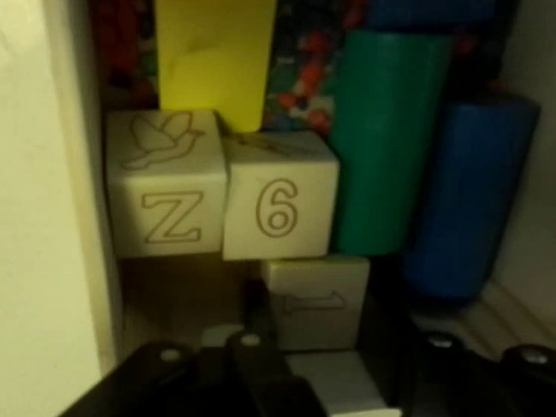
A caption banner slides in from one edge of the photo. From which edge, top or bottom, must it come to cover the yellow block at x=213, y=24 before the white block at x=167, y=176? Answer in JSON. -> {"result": "top"}
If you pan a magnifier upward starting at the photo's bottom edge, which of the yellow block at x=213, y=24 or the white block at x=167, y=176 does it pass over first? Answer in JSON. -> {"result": "the white block"}
